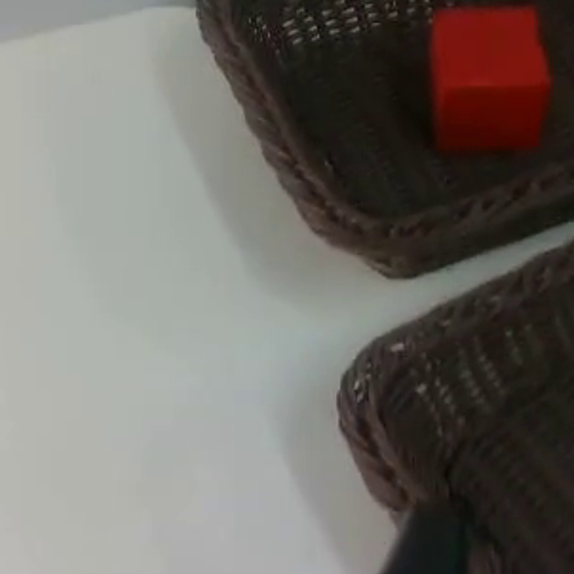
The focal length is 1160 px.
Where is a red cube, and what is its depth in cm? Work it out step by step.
Location: (489, 61)
Edge pixels: (488, 9), (493, 151)
Span in pixels = sqrt((493 - 488)^2 + (151 - 9)^2) = 142 px
True span ≈ 6.7 cm
Distance from the camera = focal length * true span / span in pixels = 1160 * 6.7 / 142 = 54.7 cm
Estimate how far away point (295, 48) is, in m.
0.596
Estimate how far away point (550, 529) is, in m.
0.465
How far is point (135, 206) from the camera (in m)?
0.569
